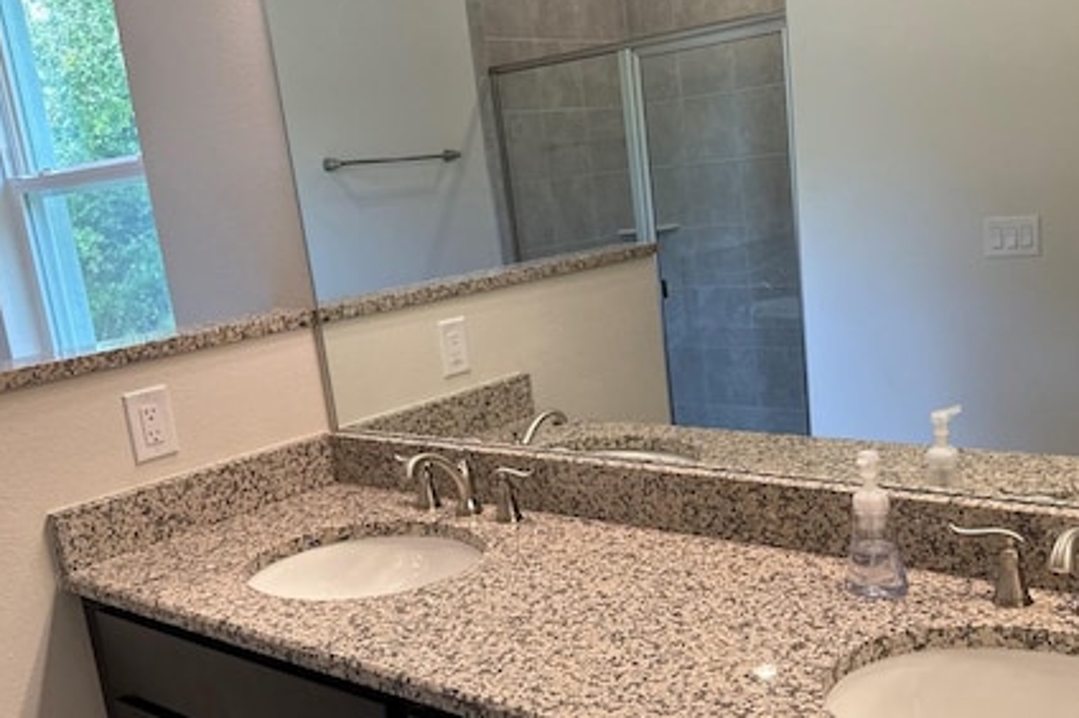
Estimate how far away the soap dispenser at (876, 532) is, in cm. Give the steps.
Endpoints: (874, 449), (874, 599)
Physical size ~ 17.9 cm
Size in pixels = 599 - 449 = 150 px
Focal length ~ 1150 px
Depth = focal length * physical size / size in pixels = 1150 * 17.9 / 150 = 137.2 cm
